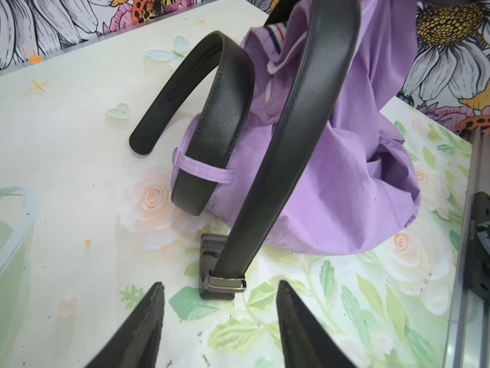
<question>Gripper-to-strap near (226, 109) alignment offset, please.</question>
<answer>Right 0.2 centimeters and up 6.0 centimeters.</answer>
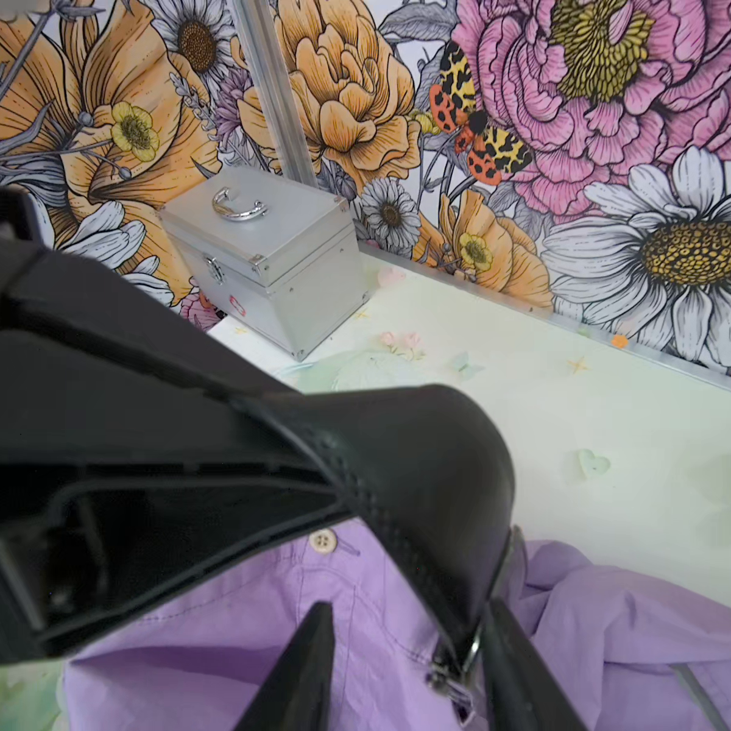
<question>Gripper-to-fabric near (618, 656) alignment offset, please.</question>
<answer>Right 16.6 centimeters and down 23.8 centimeters.</answer>
